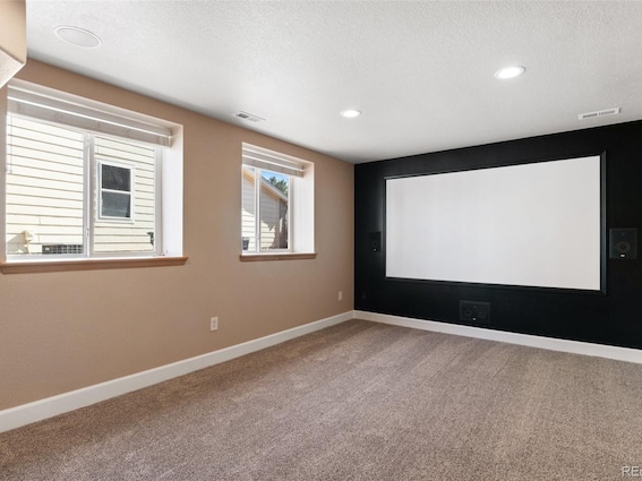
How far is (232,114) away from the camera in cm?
328

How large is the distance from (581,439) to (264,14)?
2975 millimetres

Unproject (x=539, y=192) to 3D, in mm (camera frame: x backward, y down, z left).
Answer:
(-3817, -530, -2437)

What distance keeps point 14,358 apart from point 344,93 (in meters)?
2.87

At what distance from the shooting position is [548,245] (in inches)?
148

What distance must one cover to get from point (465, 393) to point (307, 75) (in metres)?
2.64

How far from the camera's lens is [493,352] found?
3.64 m

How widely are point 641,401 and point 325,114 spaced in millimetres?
3372

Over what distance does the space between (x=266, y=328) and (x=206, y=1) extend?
3056mm

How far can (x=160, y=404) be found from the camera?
2.54 m

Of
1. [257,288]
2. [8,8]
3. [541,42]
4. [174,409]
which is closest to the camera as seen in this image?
[8,8]

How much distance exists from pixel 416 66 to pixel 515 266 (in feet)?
9.02

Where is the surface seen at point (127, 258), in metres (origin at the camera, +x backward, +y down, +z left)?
(-2.75, 0.14, 1.48)

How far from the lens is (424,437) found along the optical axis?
2.06 meters

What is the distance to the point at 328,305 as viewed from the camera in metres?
4.85

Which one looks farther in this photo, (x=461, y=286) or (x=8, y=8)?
(x=461, y=286)

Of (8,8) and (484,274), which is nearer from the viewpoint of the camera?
(8,8)

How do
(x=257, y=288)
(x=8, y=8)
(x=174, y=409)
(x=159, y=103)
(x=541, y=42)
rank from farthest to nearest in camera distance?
1. (x=257, y=288)
2. (x=159, y=103)
3. (x=174, y=409)
4. (x=541, y=42)
5. (x=8, y=8)

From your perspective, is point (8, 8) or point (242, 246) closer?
point (8, 8)

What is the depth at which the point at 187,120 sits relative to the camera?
316 cm

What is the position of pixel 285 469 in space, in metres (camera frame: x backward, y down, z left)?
(-1.80, 1.17, 0.18)

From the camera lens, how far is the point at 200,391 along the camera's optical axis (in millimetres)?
2755

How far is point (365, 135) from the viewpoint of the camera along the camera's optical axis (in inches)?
152
